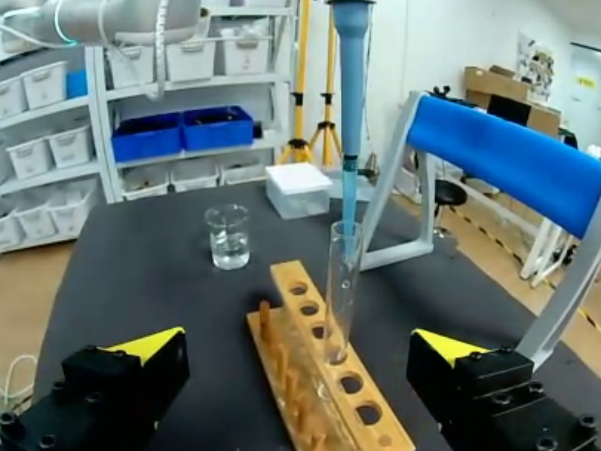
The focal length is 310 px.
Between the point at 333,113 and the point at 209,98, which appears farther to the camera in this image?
the point at 333,113

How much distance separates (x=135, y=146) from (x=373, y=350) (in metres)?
1.684

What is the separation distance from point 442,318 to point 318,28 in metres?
2.370

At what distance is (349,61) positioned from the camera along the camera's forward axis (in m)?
0.132

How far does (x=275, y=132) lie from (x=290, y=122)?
0.221 m

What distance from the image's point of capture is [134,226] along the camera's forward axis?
1.893 feet

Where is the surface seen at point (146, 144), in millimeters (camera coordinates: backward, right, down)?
(-1574, -870, -455)

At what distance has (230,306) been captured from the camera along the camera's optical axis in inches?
15.96

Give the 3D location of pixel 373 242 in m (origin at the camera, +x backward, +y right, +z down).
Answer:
(-0.544, 0.129, 0.030)

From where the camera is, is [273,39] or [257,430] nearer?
[257,430]

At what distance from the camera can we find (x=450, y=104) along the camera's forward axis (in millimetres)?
324

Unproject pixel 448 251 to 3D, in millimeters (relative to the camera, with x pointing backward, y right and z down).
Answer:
(-519, 267, 47)

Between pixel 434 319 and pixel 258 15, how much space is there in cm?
178.5

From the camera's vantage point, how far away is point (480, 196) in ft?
7.115

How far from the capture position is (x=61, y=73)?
1.202 metres

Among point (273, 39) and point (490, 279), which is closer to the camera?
point (490, 279)

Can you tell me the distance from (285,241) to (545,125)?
340.1 centimetres

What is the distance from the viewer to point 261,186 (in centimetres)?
74.5

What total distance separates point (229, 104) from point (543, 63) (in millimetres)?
4444

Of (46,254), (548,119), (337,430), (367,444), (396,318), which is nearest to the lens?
(367,444)

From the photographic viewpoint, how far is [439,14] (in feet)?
7.711

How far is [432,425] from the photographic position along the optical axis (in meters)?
0.252

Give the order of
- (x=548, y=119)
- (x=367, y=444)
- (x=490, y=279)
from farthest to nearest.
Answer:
1. (x=548, y=119)
2. (x=490, y=279)
3. (x=367, y=444)
